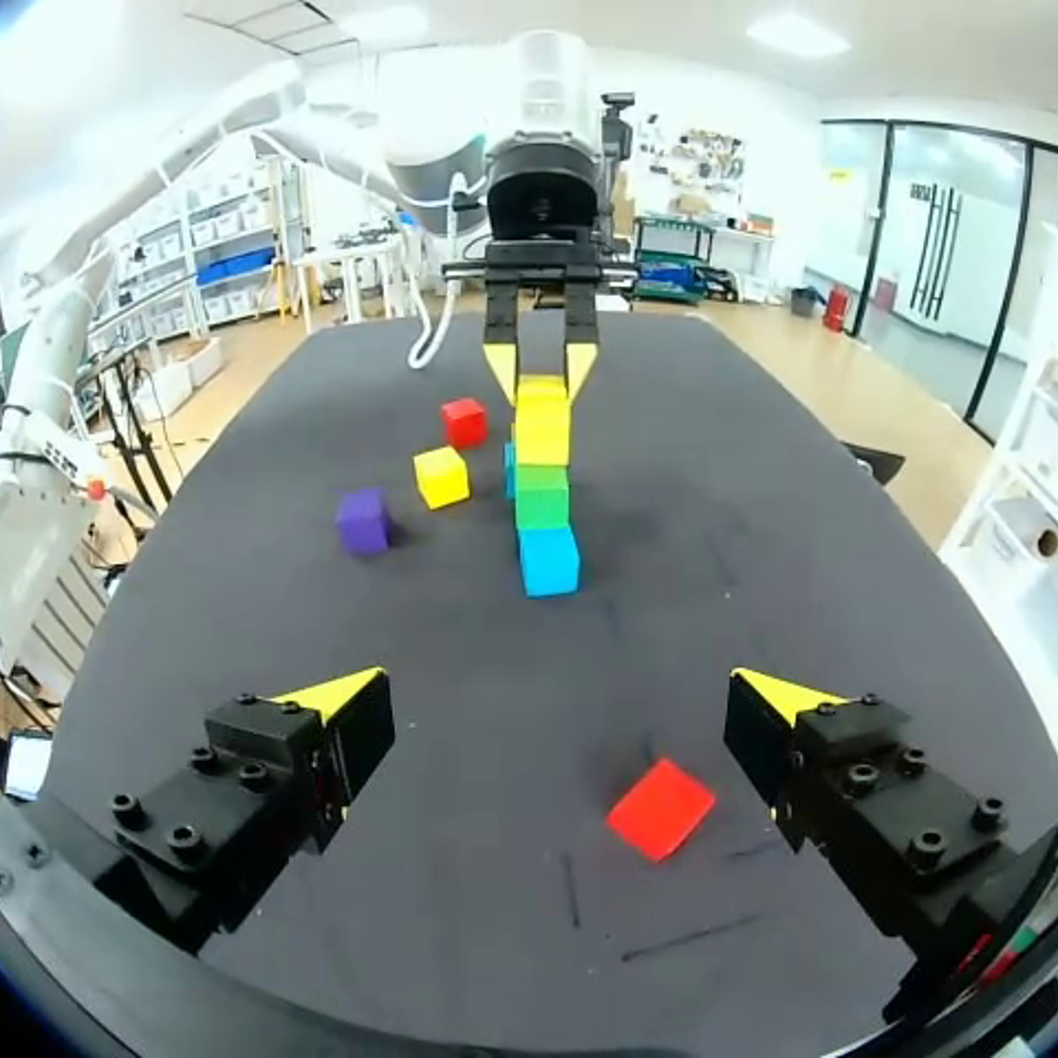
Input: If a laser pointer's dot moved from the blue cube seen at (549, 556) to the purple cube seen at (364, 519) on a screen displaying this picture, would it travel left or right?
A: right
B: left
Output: B
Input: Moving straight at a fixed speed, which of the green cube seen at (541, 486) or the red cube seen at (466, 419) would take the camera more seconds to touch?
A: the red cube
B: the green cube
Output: A
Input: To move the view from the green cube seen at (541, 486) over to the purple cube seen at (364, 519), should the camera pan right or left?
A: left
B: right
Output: A
